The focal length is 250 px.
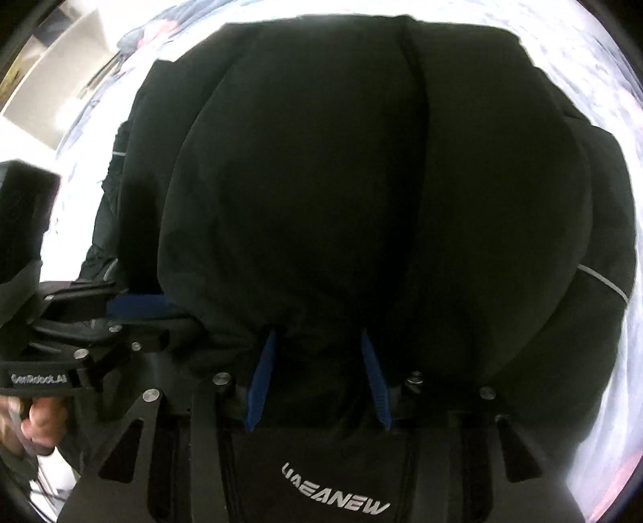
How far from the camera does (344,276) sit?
0.353 ft

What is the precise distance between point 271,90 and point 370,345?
12.0 centimetres

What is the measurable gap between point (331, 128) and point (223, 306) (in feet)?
0.325

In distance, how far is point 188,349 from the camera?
0.416ft

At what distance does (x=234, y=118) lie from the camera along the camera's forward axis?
0.311ft

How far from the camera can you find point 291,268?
4.33 inches

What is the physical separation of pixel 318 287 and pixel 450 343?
6.2 centimetres

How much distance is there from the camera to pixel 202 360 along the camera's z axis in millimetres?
123

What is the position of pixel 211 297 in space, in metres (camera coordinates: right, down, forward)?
(-0.057, 0.015, 0.121)

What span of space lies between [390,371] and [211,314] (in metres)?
0.094

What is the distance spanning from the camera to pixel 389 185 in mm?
90

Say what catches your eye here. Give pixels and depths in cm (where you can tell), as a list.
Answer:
- white shelf (52, 92)
- black backpack (361, 180): 9.1 cm

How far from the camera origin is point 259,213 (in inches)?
4.12

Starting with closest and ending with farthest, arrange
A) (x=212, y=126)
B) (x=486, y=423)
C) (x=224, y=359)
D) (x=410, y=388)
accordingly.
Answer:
1. (x=486, y=423)
2. (x=410, y=388)
3. (x=212, y=126)
4. (x=224, y=359)

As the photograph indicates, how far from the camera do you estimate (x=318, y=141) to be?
0.089 meters

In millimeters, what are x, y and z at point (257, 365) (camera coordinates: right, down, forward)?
(-24, 38, 89)

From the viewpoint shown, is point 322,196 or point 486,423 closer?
point 486,423

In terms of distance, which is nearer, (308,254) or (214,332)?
(308,254)
